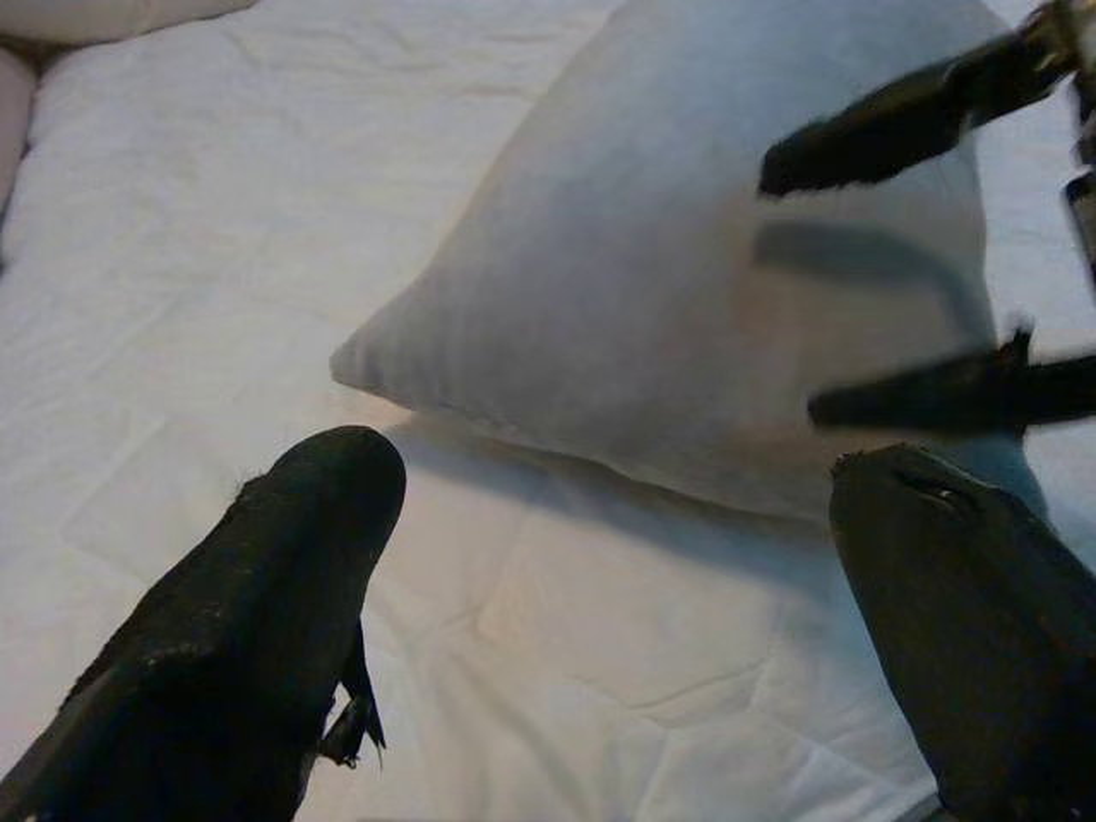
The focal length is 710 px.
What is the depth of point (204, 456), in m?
0.387
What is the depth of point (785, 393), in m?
0.232
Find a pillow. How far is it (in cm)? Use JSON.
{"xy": [622, 312], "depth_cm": 24.7}
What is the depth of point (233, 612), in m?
0.062
